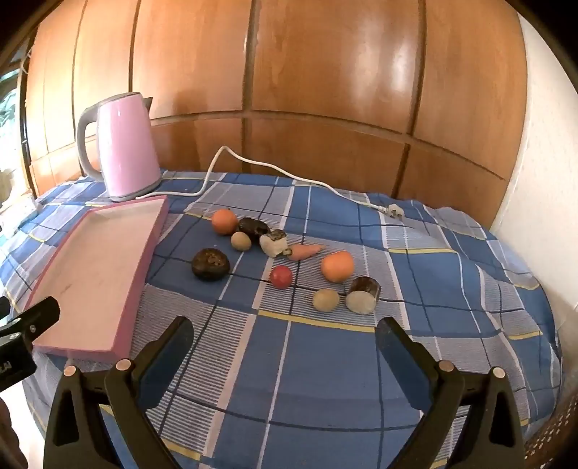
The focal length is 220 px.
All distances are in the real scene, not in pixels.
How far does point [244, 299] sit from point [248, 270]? The distance is about 49 mm.
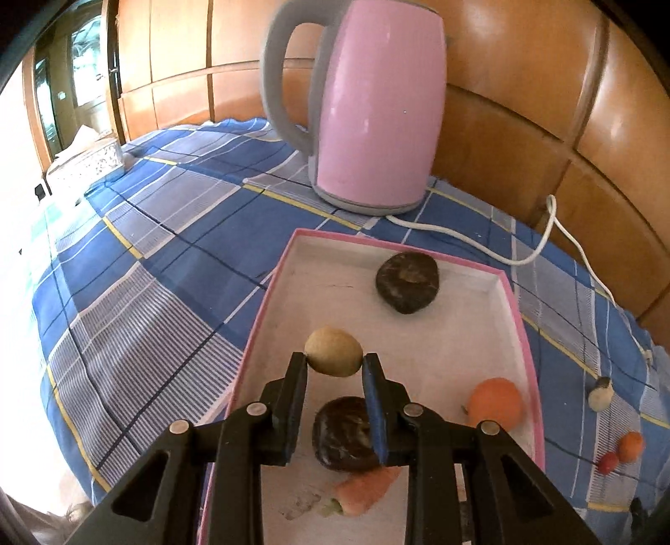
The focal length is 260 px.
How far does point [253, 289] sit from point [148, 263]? The distance is about 125 mm.
